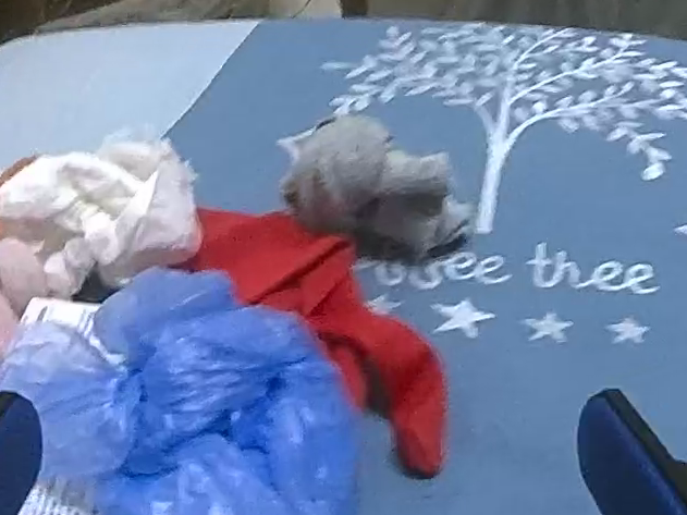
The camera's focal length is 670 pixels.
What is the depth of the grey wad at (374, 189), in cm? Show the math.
Real size ≈ 3.8 cm
Edge pixels: (349, 239), (396, 146)
Apparent size = √((396 − 349)² + (239 − 146)²) = 104 px
Distance from the camera = focal length × real size ÷ apparent size = 670 × 3.8 ÷ 104 = 24.5 cm
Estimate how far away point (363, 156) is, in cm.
22.8
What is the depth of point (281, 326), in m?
0.156
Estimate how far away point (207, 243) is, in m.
0.258
